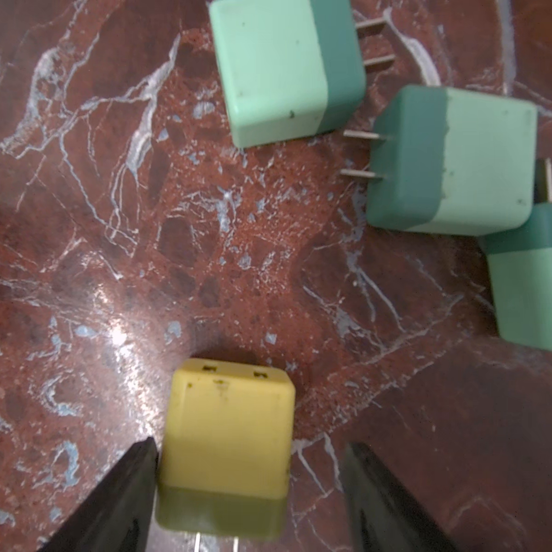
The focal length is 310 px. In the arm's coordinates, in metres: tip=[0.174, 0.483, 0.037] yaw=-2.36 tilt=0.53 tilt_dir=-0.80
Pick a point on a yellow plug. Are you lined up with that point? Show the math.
Yellow plug: pixel (227, 420)
Where the gripper would land: (249, 455)
Gap right in the image ≈ -0.006 m
Gap up in the image ≈ 0.009 m
Image right, in the arm's axes = (cos(yaw), sin(yaw)) = (cos(-2.36), sin(-2.36)) = (-0.710, -0.704)
Image up, in the arm's axes = (-sin(yaw), cos(yaw)) = (0.704, -0.710)
Move = gap right × image right + gap up × image up = -0.006 × (-0.710, -0.704) + 0.009 × (0.704, -0.710) = (0.011, -0.002) m
Goal = tip + move = (0.174, 0.483) + (0.011, -0.002) = (0.185, 0.481) m
Length of the move = √(0.011² + (-0.002)²) = 0.011 m
Lined up (within 0.02 m)? 0.011 < 0.02, so yes
